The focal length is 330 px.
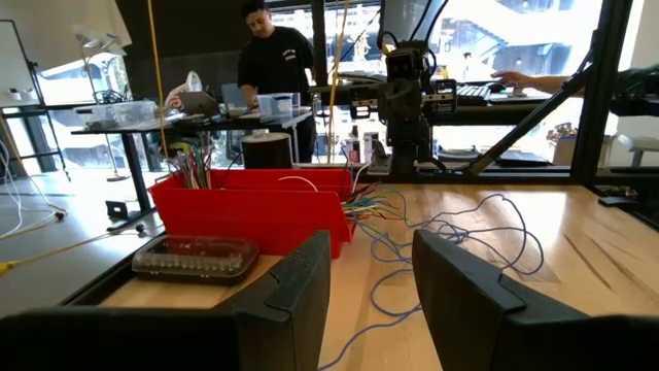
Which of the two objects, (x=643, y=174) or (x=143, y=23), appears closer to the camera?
(x=643, y=174)

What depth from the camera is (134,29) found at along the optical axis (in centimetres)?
308.9

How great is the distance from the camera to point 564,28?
2.05 meters

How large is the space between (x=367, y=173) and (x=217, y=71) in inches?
114.89

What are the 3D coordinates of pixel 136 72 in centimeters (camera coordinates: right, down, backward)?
(-186.2, -110.1, -312.7)

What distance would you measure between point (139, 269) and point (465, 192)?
54.3 cm

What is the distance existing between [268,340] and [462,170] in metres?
0.72

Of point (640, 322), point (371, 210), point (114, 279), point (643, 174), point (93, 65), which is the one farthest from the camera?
point (93, 65)

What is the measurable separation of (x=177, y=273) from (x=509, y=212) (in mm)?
490

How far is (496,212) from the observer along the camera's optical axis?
20.59 inches

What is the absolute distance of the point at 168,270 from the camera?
0.42m

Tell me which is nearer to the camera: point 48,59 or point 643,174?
point 643,174

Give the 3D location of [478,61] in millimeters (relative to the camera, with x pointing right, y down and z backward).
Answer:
(980, -856, -2221)

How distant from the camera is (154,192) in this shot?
0.48m

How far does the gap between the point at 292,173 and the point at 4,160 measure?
3970 millimetres

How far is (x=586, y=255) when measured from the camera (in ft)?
1.29

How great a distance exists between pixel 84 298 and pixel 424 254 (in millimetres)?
445

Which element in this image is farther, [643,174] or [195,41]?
[195,41]

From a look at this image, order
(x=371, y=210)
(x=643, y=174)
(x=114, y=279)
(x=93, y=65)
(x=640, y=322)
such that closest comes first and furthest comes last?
(x=640, y=322) → (x=114, y=279) → (x=371, y=210) → (x=643, y=174) → (x=93, y=65)

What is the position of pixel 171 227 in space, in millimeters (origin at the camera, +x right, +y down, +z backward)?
(-244, 58, -502)

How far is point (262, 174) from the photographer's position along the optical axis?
54.4 centimetres

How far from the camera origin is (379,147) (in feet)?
2.63

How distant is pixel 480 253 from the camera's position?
1.367ft
